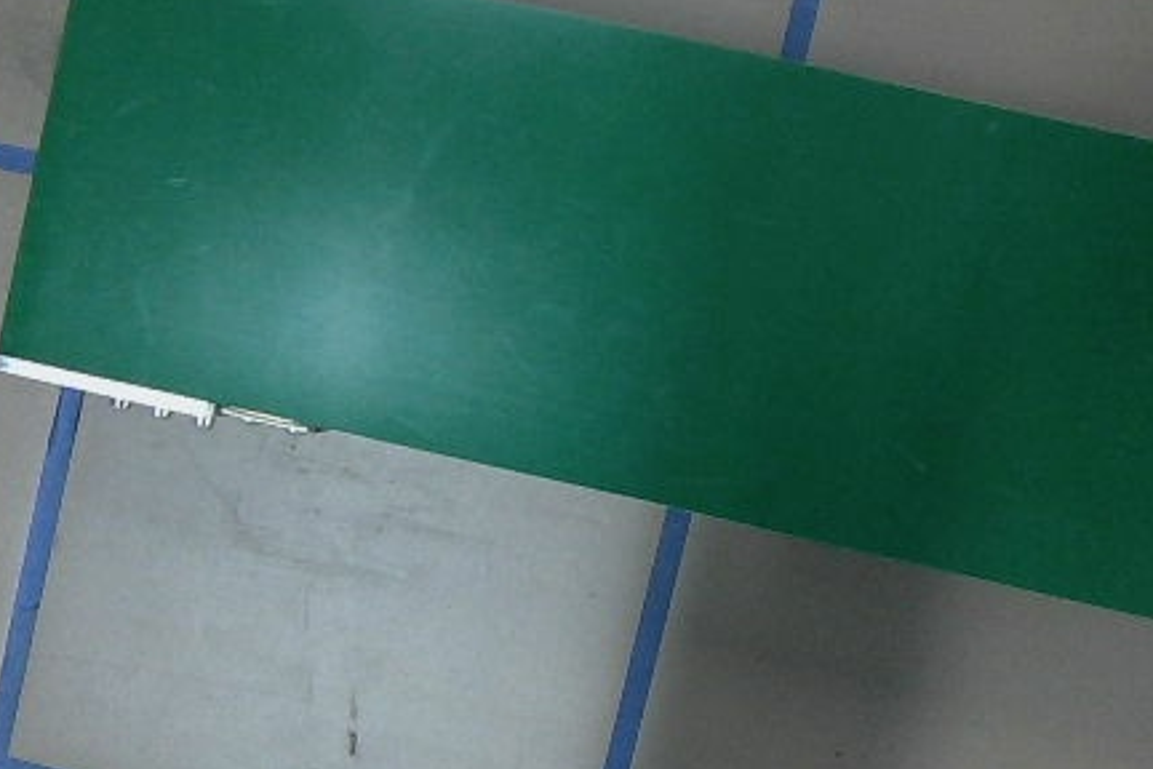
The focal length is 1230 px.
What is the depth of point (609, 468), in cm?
40.3
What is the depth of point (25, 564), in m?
0.488
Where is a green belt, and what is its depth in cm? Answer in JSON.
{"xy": [772, 327], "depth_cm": 40.0}
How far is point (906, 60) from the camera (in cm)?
46.4
